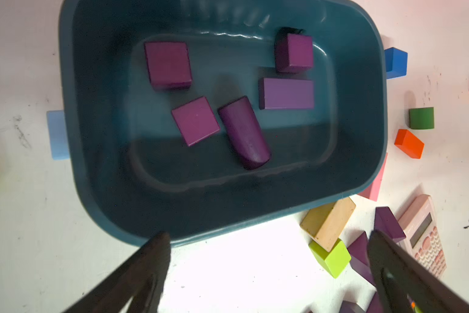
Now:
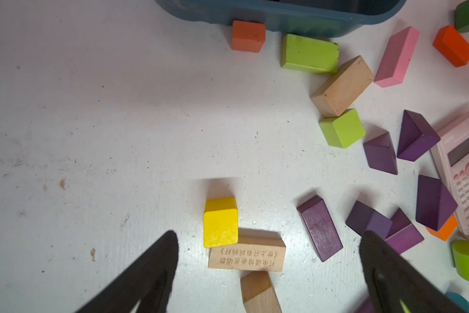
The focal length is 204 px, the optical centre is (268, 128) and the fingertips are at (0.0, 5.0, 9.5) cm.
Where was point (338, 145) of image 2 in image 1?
[328, 273]
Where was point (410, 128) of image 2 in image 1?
[382, 227]
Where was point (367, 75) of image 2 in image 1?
[350, 206]
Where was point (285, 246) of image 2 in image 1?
out of view
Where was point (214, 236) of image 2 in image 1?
out of view
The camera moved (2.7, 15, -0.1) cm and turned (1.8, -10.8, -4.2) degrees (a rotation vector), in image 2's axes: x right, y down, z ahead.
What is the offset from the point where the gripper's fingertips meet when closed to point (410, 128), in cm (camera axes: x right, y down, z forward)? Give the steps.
Match in image 1: (382, 227)
Lens distortion: small
With the camera's turn undone = (382, 227) rotated by (-1.8, 10.8, 4.2) degrees = (432, 260)
Parallax in y = 260 − 128 = 132 px
Pixels from centre = 260 − 128 = 132 px
Depth = (focal length × move down − pixels from centre × move ahead) ÷ parallax = (204 × 15 − 132 × (-0.1)) ÷ 132 = (3060 − (-13.2)) ÷ 132 = 3073.2 ÷ 132 = 23.3 cm
Right of the camera = (x − centre x) × depth ÷ focal length = (410 − 268) × 23.3 ÷ 204 = 16.2 cm
Down from the camera = (y − centre y) × depth ÷ focal length = (128 − 128) × 23.3 ÷ 204 = 0.0 cm
Offset = (right, down, depth) − fingertips = (16.2, 0.0, 23.3) − (0.0, 5.0, 9.5) = (16.2, -5.0, 13.8) cm
Between the fingers? no
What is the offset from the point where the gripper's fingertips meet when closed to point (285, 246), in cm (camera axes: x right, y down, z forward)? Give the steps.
Match in image 1: out of view, so can't triangulate
Depth ≈ 20.7 cm
Right of the camera ≈ 1.7 cm
Down from the camera ≈ 11.3 cm
Offset = (right, down, depth) − fingertips = (1.7, 11.3, 20.7) − (0.0, 5.0, 9.5) = (1.7, 6.3, 11.2) cm
Between the fingers? no
